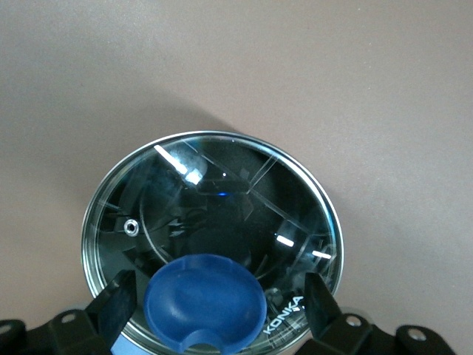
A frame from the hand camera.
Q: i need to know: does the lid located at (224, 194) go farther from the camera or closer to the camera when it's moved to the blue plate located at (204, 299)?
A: closer
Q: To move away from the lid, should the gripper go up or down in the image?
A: down
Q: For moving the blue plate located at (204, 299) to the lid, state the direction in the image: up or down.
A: up
